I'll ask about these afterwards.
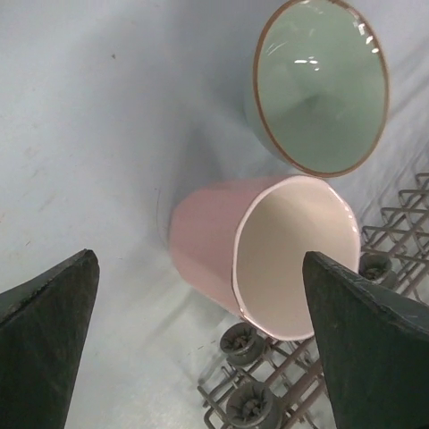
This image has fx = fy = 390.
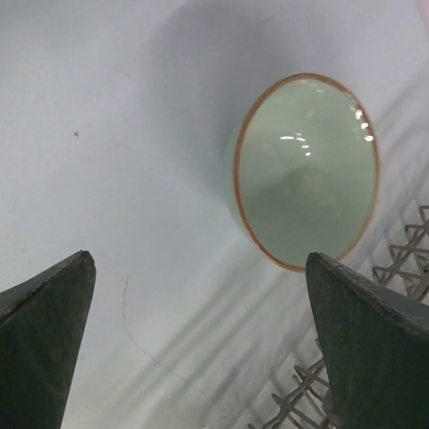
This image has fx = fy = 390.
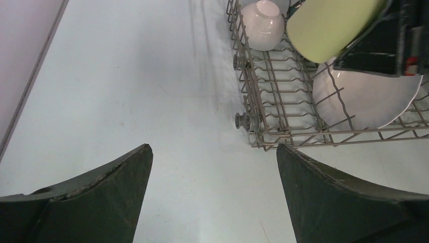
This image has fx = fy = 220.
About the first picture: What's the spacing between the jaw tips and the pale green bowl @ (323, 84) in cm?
21.8 cm away.
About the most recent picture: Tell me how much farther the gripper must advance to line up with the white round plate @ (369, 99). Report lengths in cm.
About 18.6 cm along the axis.
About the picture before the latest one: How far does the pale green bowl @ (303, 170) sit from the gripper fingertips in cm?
I'd put it at 16.3 cm.
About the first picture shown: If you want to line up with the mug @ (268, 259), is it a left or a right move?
Right, I think.
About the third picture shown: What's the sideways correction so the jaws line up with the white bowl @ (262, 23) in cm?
Just about 10.1 cm to the right.
